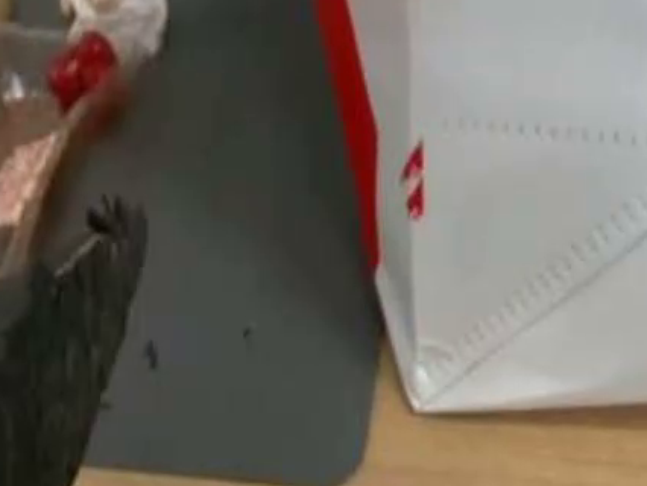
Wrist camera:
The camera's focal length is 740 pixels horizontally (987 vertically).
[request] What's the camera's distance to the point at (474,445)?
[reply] ~29.0 centimeters
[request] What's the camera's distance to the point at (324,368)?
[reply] ~31.7 centimeters
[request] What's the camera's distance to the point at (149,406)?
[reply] ~31.4 centimeters
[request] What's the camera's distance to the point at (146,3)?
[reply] ~50.1 centimeters
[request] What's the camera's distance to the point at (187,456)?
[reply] ~29.7 centimeters
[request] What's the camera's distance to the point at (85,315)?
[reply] ~10.9 centimeters
